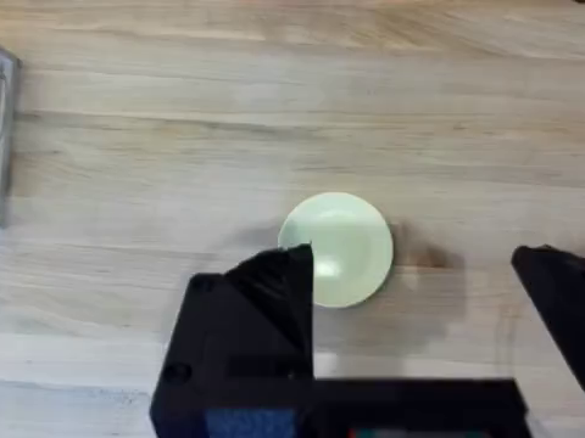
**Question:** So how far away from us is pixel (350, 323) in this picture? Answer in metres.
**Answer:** 0.44 metres or so.

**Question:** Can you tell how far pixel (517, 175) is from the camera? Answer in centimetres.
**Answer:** Roughly 45 centimetres from the viewpoint.

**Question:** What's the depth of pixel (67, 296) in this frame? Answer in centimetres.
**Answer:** Looks like 46 centimetres.

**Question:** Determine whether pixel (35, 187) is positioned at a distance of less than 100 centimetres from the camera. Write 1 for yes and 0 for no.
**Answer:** 1

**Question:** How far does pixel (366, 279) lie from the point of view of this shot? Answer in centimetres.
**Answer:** 44 centimetres, roughly.

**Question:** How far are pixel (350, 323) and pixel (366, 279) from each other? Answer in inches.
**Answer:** Around 2 inches.

